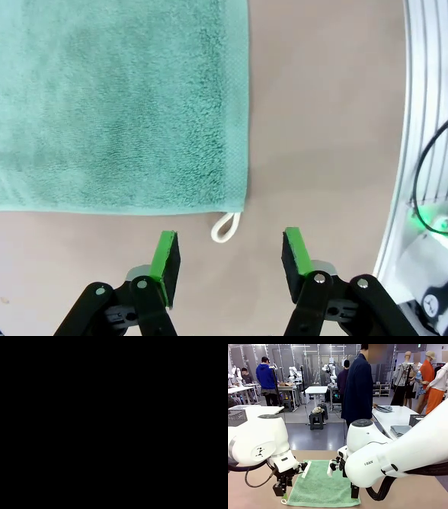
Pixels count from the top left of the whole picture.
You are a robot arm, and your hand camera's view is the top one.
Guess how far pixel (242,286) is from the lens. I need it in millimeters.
approximately 249 mm
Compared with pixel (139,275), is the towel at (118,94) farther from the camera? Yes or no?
yes
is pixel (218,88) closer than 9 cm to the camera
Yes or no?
no
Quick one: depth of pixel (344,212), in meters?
approximately 0.219 m
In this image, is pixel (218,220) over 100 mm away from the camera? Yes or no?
yes
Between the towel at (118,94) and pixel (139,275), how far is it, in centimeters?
approximately 13.3 cm
